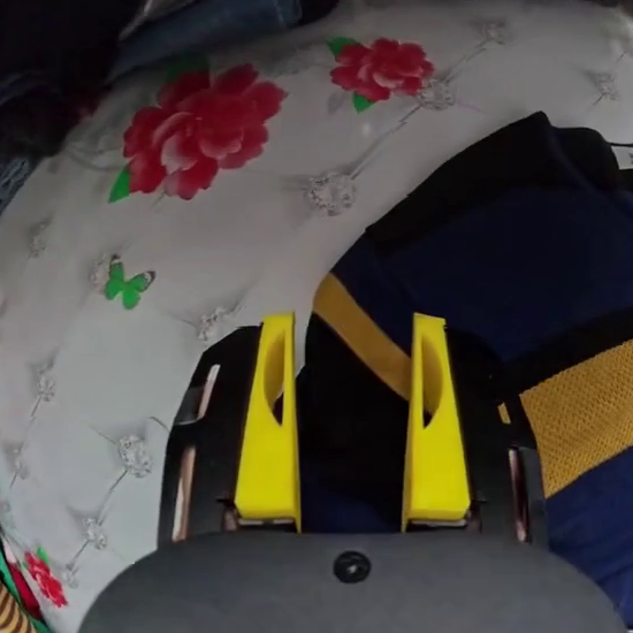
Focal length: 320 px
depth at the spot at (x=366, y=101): 8.7 inches.
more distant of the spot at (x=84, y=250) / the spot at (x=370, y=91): The spot at (x=84, y=250).
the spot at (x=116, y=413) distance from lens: 9.2 inches.
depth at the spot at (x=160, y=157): 9.8 inches.
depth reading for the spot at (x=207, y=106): 9.7 inches.
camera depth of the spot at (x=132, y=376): 9.2 inches.
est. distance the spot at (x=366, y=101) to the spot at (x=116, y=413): 12.6 inches.
